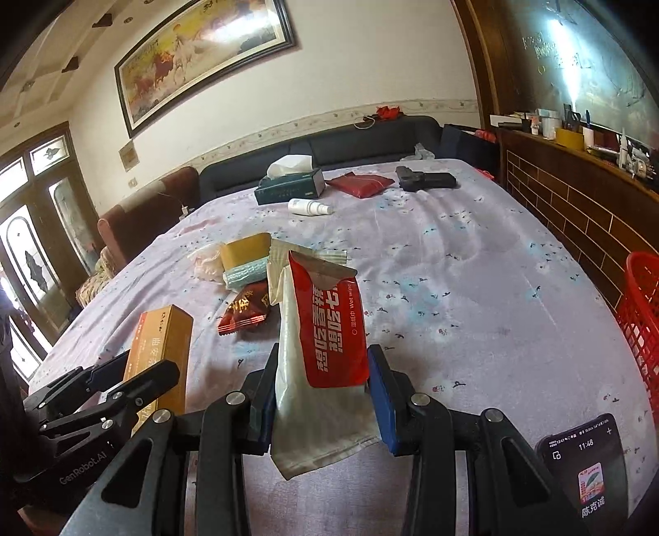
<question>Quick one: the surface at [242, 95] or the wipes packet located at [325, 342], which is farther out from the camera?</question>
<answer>the surface at [242, 95]</answer>
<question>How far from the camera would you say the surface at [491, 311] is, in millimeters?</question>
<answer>180 millimeters</answer>
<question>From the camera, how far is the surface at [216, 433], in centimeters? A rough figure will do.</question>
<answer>6 centimeters</answer>
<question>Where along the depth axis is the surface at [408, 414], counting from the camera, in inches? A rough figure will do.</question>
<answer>3 inches</answer>
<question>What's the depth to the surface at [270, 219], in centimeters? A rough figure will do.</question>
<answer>48 centimeters</answer>
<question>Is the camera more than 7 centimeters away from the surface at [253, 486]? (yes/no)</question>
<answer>yes</answer>
